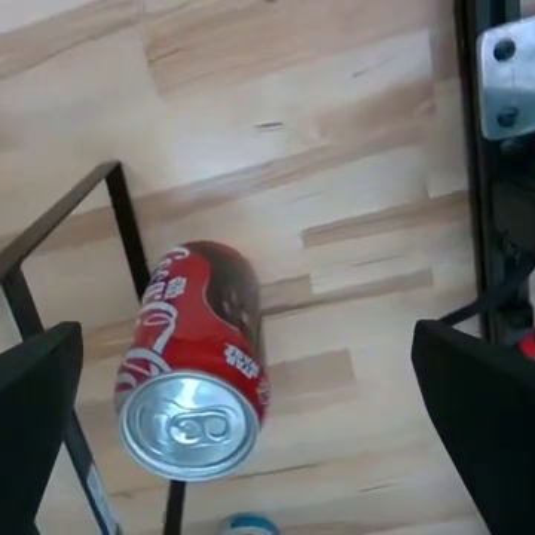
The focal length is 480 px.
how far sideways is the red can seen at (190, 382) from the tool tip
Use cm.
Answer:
Left 1.9 cm
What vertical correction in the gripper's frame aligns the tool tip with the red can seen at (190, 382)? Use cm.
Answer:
Down 4.8 cm
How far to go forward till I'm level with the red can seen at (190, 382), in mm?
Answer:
56 mm
